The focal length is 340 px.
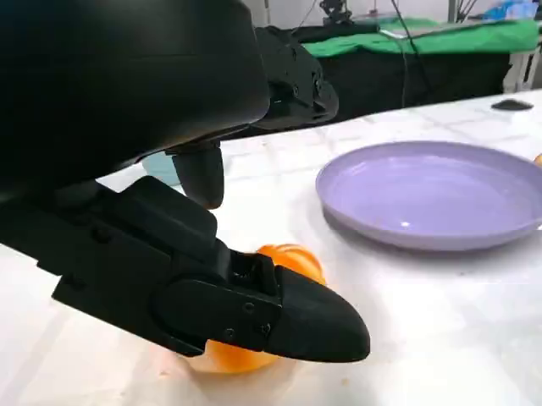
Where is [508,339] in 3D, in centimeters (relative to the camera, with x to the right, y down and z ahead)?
(12.2, 7.1, 17.2)

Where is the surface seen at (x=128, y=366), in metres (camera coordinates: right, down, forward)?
(-0.083, 0.093, 0.187)

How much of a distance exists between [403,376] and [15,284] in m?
0.299

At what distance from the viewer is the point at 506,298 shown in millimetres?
197

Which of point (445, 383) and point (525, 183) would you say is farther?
point (525, 183)

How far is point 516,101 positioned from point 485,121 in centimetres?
14.4

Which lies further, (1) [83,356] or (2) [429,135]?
(2) [429,135]

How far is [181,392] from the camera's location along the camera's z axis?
169mm

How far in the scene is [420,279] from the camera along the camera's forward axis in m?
0.220

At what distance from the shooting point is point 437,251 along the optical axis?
0.244 metres

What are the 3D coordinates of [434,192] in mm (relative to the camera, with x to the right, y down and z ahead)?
(154, -12, 324)

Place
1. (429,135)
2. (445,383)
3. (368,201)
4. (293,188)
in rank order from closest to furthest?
(445,383) < (368,201) < (293,188) < (429,135)

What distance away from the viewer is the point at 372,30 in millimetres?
1101

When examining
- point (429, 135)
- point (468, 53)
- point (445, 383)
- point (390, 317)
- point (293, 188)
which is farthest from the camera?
point (468, 53)

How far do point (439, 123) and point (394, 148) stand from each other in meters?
0.199

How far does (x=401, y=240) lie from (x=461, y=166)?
0.572 feet

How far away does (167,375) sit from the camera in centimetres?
17.8

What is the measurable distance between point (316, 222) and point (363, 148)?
129mm

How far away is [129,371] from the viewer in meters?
0.183

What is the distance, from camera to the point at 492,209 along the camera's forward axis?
0.282 metres

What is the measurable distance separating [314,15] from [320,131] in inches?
52.13

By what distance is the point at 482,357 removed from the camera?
0.165 metres

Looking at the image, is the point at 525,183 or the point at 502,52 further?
the point at 502,52
